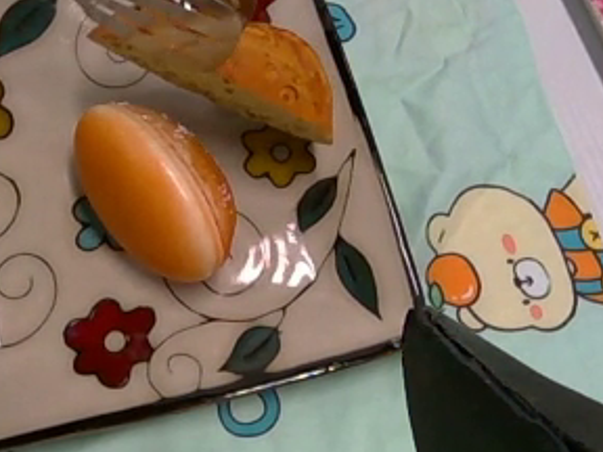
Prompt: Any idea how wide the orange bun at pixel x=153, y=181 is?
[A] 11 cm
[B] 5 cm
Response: [B] 5 cm

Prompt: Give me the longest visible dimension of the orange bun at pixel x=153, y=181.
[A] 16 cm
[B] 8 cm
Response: [B] 8 cm

